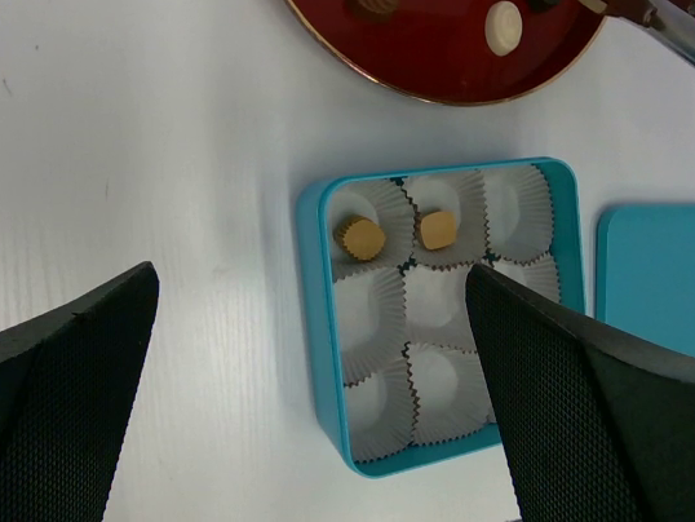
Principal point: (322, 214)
- Suppose the fingertips of the gripper sit at the origin. Along the camera axes, x right, y up, z backward, where is the lid, in meters?
= [0.300, -0.044, -0.286]
